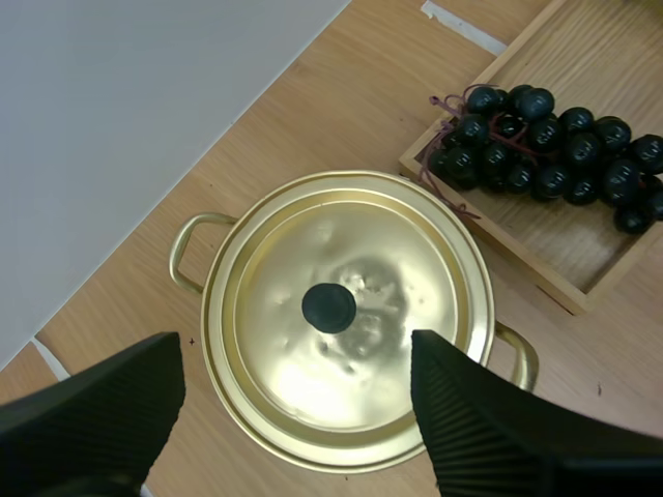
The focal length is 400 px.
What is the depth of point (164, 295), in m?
0.340
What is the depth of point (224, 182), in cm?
35.1
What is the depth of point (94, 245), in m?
0.357
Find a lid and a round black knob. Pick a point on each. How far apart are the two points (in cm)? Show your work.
Lid: pixel (346, 261), depth ≈ 23.6 cm
Round black knob: pixel (327, 302), depth ≈ 20.5 cm
Gap across the image ≈ 2.2 cm
Depth gap = 23.6 - 20.5 = 3.1 cm
Distance = sqrt(gap across the image^2 + depth gap^2) = sqrt(2.2^2 + 3.1^2) = 3.8 cm
